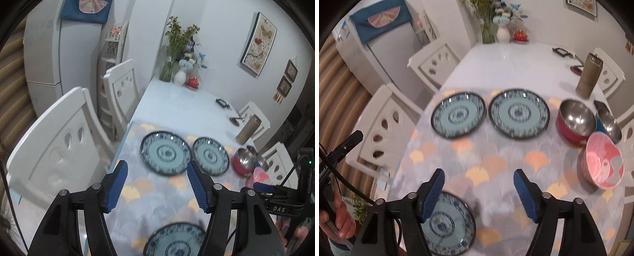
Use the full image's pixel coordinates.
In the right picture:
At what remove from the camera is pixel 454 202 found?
0.767ft

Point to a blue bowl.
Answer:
(608, 122)

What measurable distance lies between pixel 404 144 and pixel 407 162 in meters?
0.174

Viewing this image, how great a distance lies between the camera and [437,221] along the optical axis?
0.223 metres

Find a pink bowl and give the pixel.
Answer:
[602, 164]

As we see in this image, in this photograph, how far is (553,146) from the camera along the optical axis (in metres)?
0.262

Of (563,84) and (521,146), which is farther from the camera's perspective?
(563,84)

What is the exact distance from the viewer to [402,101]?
431mm

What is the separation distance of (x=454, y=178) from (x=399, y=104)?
1.329 feet

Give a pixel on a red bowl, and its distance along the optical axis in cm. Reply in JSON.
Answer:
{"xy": [575, 120], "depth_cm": 26.0}

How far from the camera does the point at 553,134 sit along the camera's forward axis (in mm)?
276

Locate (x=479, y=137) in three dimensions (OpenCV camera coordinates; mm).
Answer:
(6, -6, 316)

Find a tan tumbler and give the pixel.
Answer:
[589, 76]

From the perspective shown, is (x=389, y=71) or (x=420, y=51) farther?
(x=389, y=71)

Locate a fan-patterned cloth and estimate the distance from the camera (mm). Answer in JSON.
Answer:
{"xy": [496, 167], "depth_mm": 272}

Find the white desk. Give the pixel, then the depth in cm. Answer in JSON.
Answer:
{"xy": [507, 64], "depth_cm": 48.1}

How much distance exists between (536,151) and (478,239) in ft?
0.799

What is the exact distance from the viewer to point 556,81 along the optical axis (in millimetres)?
379

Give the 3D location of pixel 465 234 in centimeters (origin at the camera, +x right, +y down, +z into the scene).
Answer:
(-2.6, 20.1, 20.0)

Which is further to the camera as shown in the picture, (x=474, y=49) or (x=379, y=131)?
(x=474, y=49)

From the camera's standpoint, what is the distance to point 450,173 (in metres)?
0.285

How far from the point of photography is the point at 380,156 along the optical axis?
0.373m

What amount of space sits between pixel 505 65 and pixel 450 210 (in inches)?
23.20
